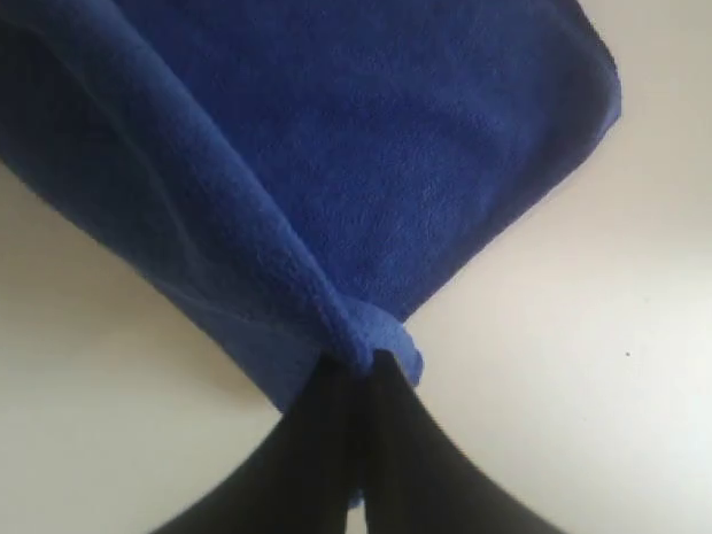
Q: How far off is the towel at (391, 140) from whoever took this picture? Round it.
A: 0.24 m
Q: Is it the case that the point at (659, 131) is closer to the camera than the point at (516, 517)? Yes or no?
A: no
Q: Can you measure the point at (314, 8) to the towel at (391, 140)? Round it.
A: 0.06 m
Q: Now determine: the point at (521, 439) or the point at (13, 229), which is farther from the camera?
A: the point at (521, 439)
